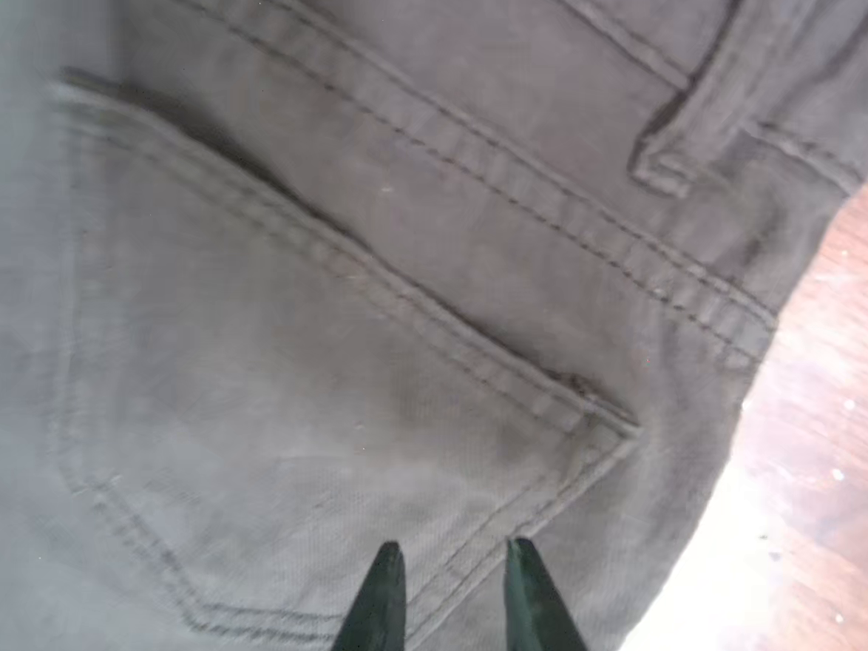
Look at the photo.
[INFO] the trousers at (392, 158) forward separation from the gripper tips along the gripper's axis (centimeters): 5.7
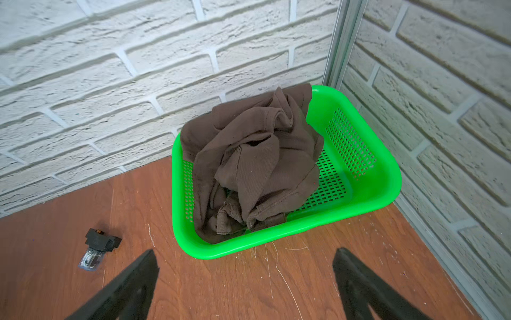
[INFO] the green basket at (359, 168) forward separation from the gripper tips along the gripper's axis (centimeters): 23.8
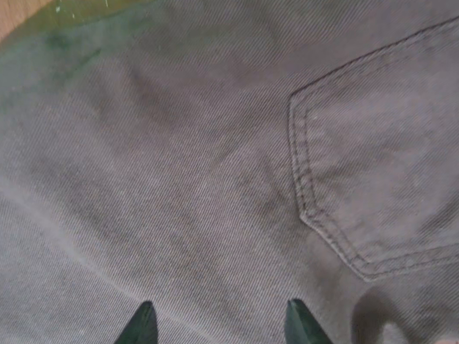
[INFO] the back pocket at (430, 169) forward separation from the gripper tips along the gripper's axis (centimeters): 7.5
